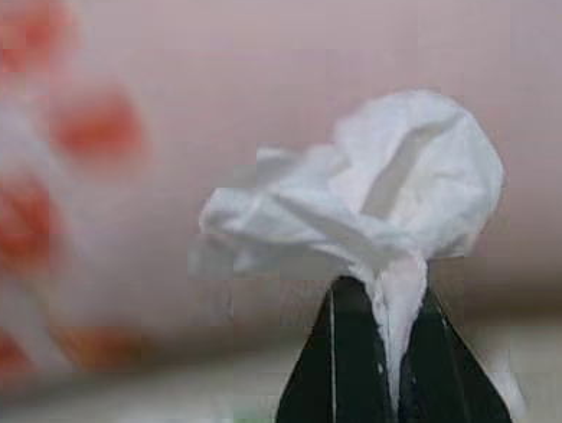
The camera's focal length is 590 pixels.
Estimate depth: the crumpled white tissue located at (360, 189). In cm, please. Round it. approximately 10 centimeters
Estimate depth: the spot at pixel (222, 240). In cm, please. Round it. approximately 10 centimeters
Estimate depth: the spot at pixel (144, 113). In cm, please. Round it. approximately 17 centimeters
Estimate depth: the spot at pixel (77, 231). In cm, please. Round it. approximately 18 centimeters
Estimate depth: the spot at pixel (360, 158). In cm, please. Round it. approximately 10 centimeters
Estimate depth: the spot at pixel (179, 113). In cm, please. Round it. approximately 17 centimeters
